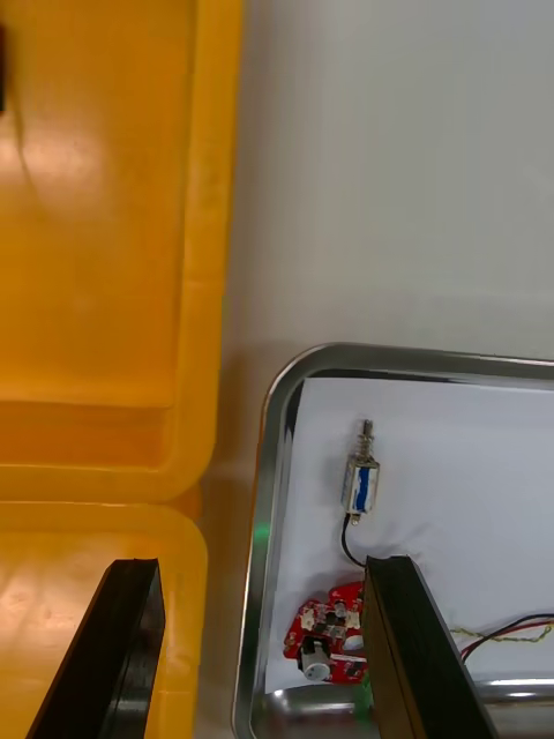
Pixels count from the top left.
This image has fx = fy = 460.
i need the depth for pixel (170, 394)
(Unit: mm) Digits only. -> 246
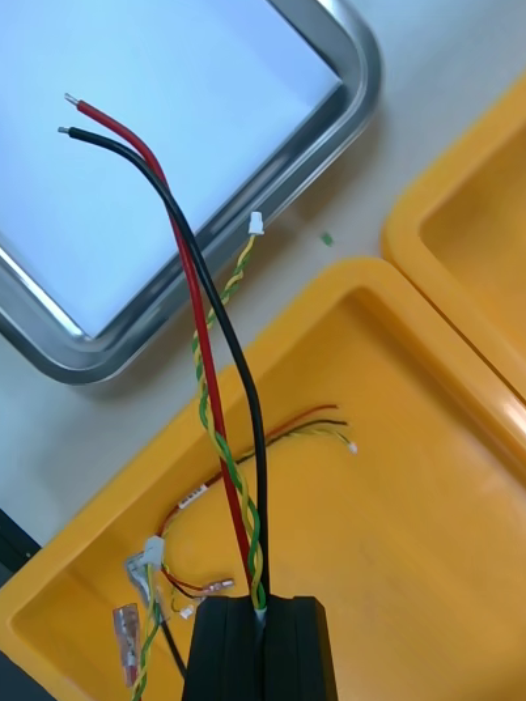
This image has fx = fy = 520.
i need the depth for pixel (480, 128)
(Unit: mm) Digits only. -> 232
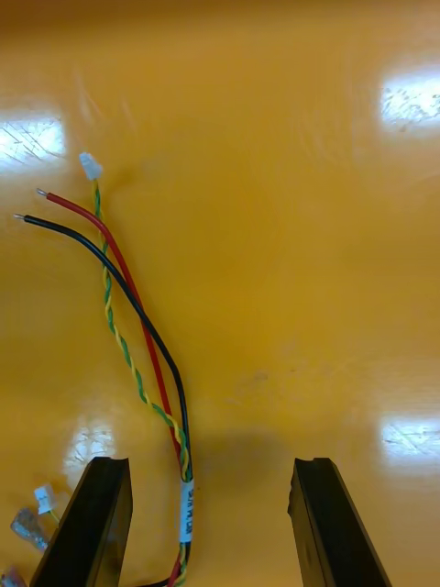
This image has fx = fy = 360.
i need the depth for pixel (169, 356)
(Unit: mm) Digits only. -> 112
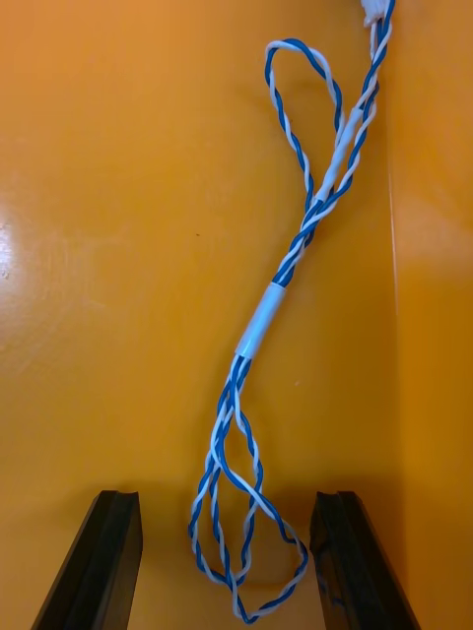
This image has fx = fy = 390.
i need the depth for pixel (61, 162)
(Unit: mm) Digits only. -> 99
